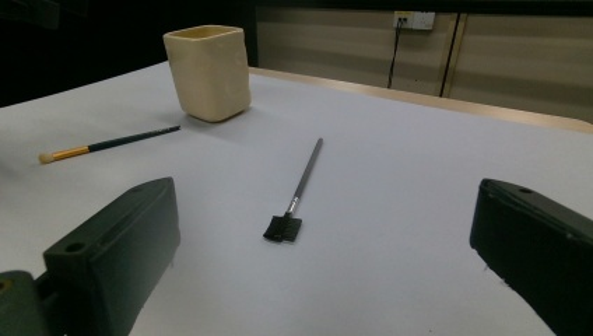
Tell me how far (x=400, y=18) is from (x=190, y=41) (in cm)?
123.0

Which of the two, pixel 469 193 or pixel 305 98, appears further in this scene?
pixel 305 98

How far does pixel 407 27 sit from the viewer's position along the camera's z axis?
131.9 cm

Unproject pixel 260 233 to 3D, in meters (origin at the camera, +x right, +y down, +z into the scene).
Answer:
(-0.028, 0.052, 0.241)

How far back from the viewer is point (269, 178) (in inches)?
11.91

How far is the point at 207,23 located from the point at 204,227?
110.5 centimetres

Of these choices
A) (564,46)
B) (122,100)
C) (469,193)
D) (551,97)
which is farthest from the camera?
(551,97)

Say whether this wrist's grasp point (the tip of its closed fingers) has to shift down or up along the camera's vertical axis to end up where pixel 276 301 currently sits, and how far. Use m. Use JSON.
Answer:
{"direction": "down", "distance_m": 0.078}

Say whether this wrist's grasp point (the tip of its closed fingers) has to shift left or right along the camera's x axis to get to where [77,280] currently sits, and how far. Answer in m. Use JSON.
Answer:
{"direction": "left", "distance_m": 0.049}

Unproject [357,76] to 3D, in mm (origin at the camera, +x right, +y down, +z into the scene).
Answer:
(314, -466, 1558)

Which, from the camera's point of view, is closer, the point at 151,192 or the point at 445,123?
the point at 151,192

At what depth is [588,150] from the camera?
0.317 meters

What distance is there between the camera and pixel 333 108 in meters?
0.441

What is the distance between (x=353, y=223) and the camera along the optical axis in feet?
0.806

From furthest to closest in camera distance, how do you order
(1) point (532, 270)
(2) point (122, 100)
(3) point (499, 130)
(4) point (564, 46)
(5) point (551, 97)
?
(5) point (551, 97) > (4) point (564, 46) > (2) point (122, 100) > (3) point (499, 130) > (1) point (532, 270)

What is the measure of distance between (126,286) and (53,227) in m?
0.256

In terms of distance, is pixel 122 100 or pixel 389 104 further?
pixel 122 100

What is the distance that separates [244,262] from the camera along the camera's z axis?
218mm

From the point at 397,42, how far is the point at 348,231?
1.371m

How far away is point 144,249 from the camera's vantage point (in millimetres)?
71

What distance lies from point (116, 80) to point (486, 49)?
1.345 meters

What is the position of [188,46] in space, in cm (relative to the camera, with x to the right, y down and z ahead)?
(-12.7, -14.2, 35.7)

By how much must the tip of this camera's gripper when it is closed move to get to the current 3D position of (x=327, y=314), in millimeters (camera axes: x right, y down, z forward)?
(10, 82, 70)

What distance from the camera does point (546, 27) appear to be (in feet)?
3.667

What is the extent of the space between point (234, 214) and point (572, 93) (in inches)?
58.53

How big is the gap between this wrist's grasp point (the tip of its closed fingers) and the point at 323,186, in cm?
17.6

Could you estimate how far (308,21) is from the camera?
1.541 metres
